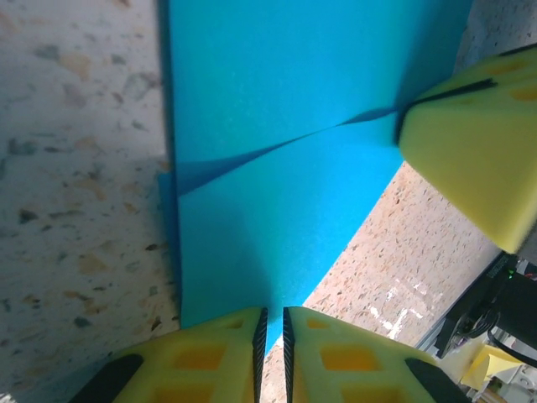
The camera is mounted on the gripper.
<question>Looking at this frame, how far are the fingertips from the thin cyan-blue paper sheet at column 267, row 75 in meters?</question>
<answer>0.066 meters.</answer>
